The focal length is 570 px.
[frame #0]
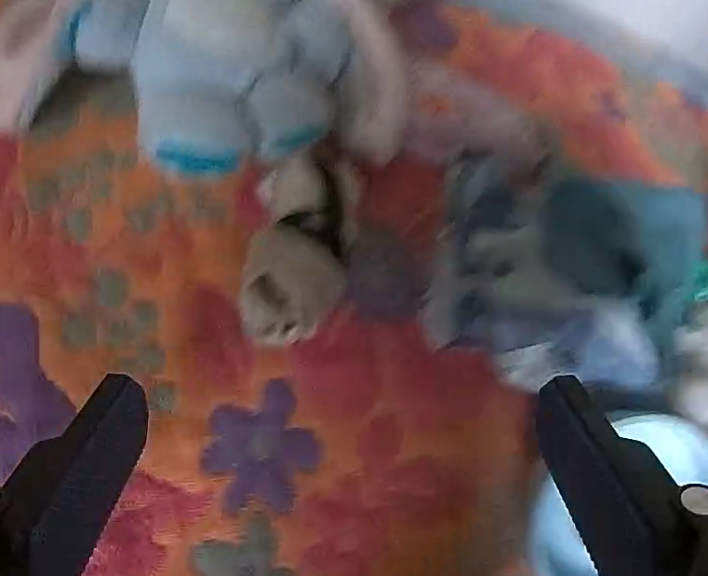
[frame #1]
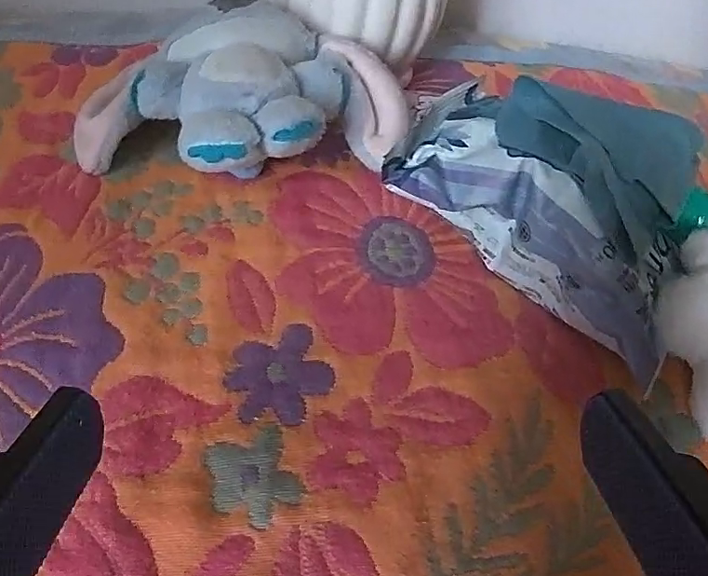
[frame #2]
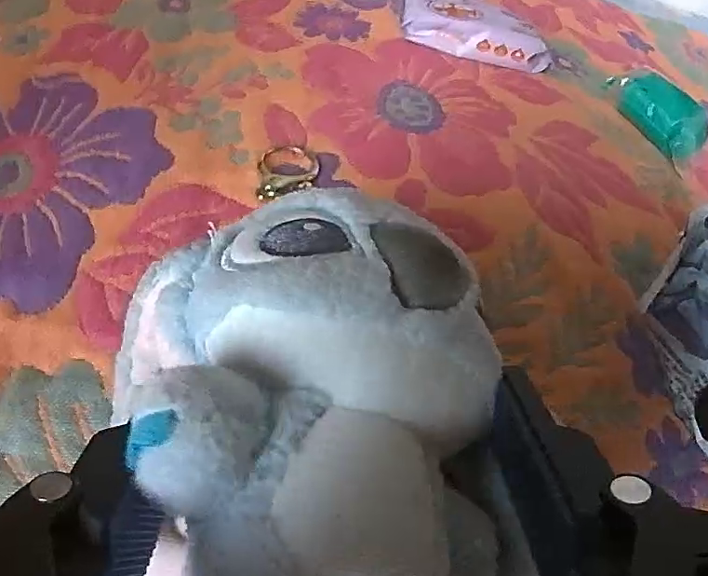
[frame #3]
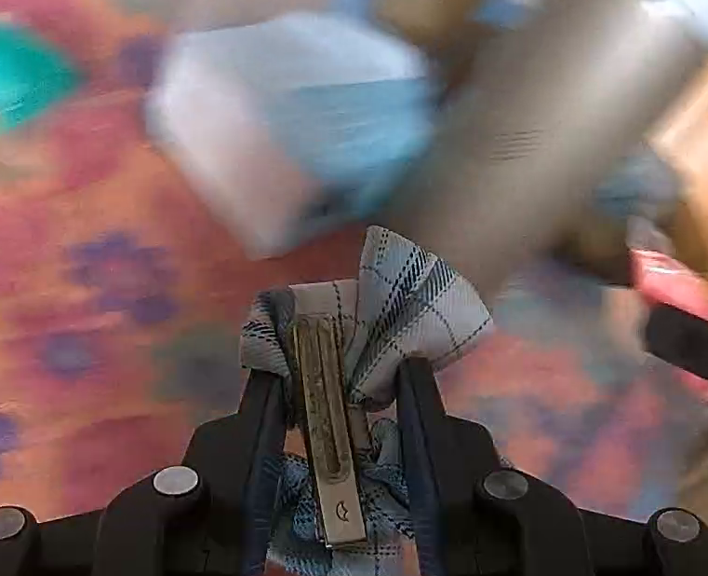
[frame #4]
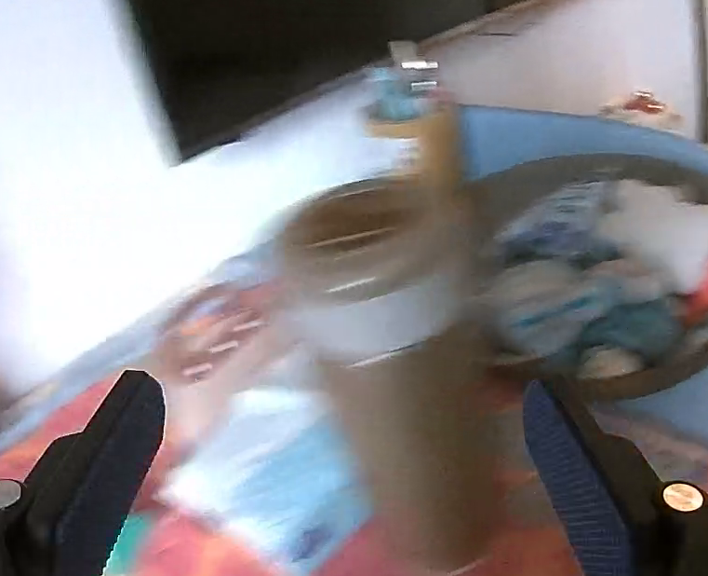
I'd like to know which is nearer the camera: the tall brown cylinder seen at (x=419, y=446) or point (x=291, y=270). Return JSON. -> {"result": "point (x=291, y=270)"}
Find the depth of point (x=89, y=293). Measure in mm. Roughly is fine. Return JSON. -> {"result_mm": 520}
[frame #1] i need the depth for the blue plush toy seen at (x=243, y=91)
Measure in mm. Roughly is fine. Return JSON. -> {"result_mm": 199}
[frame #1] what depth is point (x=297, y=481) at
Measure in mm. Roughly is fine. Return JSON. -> {"result_mm": 148}
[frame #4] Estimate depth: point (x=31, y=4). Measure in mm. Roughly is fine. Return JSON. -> {"result_mm": 395}
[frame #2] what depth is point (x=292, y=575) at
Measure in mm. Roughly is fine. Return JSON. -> {"result_mm": 78}
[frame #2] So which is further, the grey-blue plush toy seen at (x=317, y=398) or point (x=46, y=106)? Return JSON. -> {"result": "point (x=46, y=106)"}
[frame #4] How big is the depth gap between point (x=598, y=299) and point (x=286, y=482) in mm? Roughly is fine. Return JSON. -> {"result_mm": 47}
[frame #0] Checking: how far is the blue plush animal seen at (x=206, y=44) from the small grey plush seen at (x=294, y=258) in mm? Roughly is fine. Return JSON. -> {"result_mm": 64}
